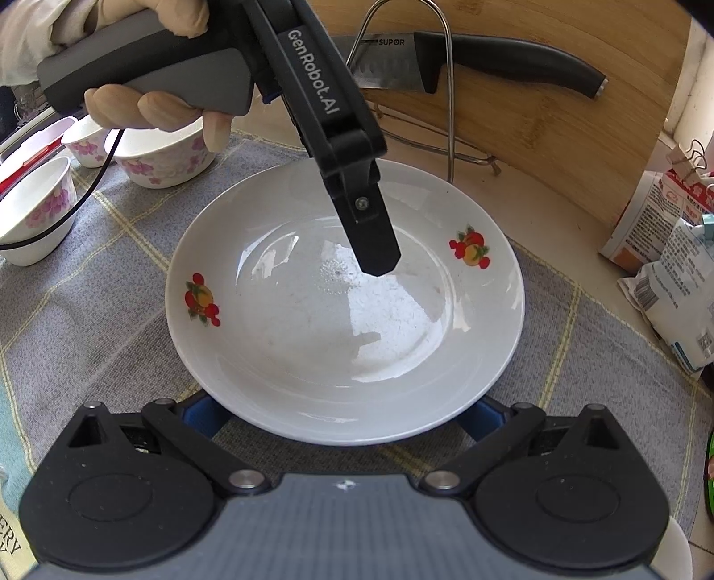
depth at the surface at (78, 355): 6.0 in
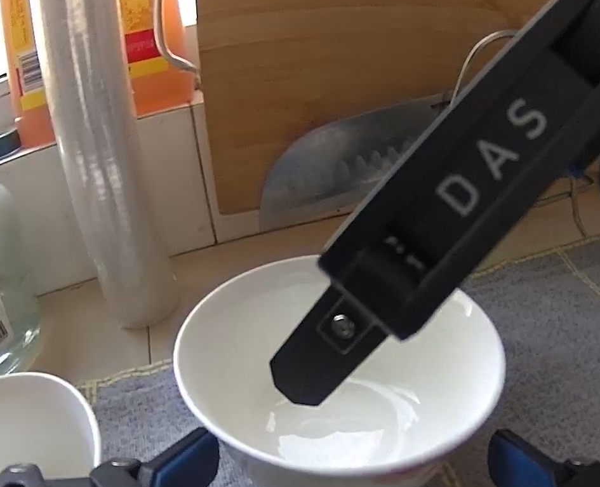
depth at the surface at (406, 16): 10.5 in
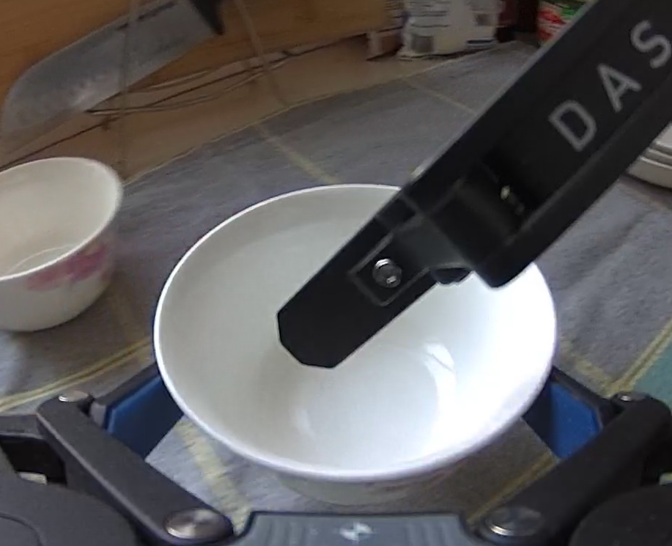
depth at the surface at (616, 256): 11.1 in
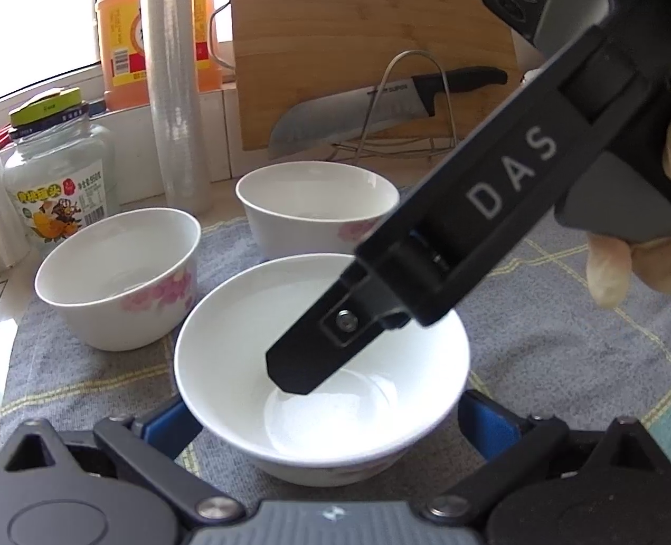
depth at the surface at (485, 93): 16.5 in
